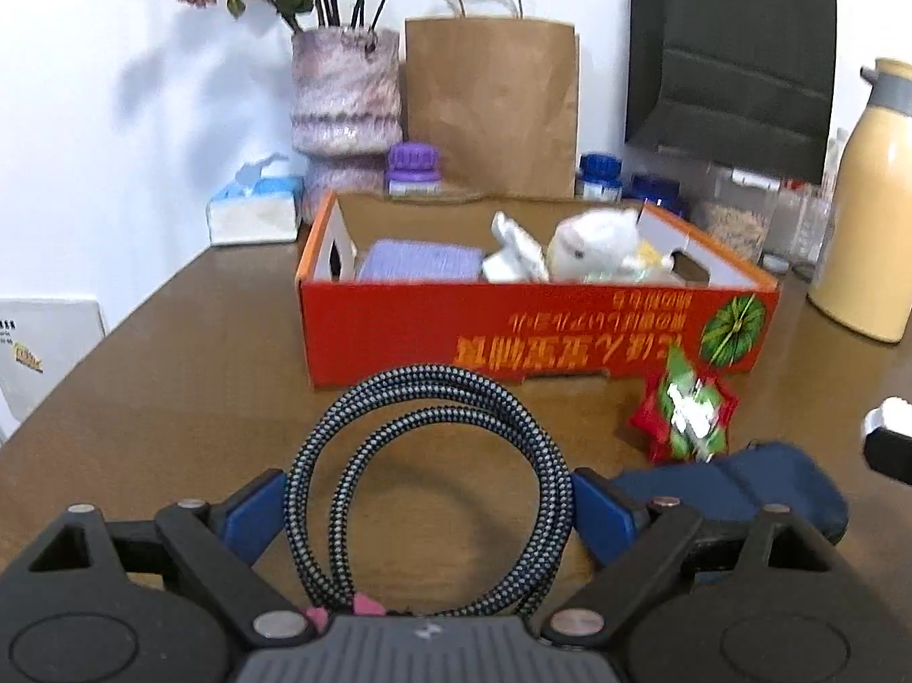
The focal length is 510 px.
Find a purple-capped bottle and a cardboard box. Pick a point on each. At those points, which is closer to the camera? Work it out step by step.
Purple-capped bottle: pixel (413, 172), depth ~ 53.3 cm
Cardboard box: pixel (507, 331), depth ~ 29.1 cm
Compare the depths: 29.1 < 53.3
Closer to the camera: cardboard box
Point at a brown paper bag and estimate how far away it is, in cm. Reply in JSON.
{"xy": [492, 86], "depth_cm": 52.5}
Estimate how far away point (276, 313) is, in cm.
39.5
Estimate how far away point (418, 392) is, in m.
0.16
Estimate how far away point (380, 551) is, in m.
0.20
